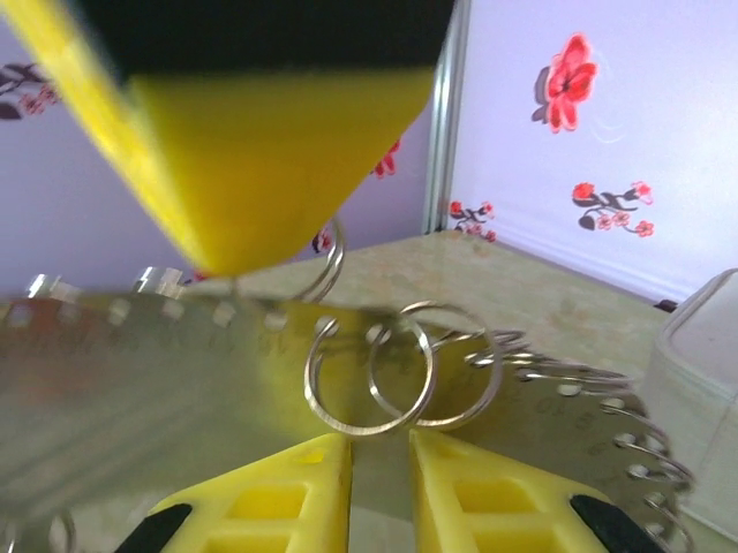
> Depth check: which is nearer the camera, point (74,395) or point (605,348)?
Point (74,395) is nearer.
> Estimate depth: point (617,216). (Unit: mm)
It's about 576 mm away.
> How far is point (138,137) from where the picture was taken? (Unit: mm)
Looks like 40 mm.
> I'm wondering how far point (617,216) is from point (74,395). (Unit: mm)
About 623 mm, straight-line.
> Depth estimate for point (261,391), please. (Unit: mm)
Roughly 95 mm from the viewpoint.
> If you measured from the camera, would point (203,91) or point (142,449) be closer?
That's point (203,91).
> How far does point (605,348) sit from point (138,137)? (Unit: mm)
The distance is about 482 mm.
